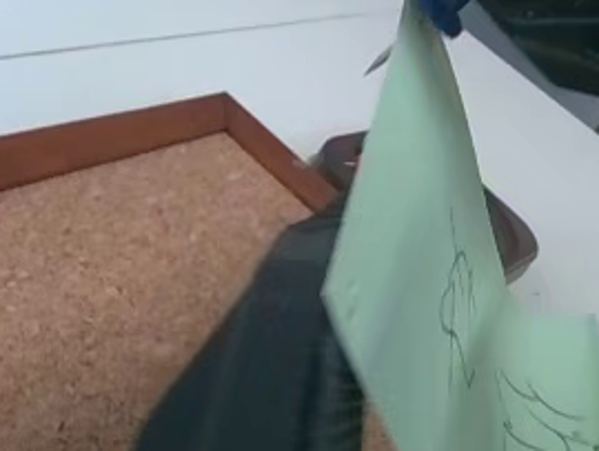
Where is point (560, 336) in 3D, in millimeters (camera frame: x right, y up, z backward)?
(42, -18, -136)

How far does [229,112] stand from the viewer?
33.1 centimetres

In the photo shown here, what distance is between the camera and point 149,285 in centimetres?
24.4

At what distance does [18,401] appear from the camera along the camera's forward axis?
0.20 m

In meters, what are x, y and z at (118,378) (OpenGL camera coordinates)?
(-0.041, -0.035, -0.215)

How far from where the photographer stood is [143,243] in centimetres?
25.5

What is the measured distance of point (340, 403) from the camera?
0.07 meters

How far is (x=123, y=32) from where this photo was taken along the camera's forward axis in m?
0.37

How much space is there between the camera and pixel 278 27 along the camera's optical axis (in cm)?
44.8

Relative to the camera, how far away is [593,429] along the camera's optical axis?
0.383 ft

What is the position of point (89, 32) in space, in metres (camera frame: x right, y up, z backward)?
(-0.081, 0.077, -0.354)

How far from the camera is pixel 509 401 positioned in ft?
0.38
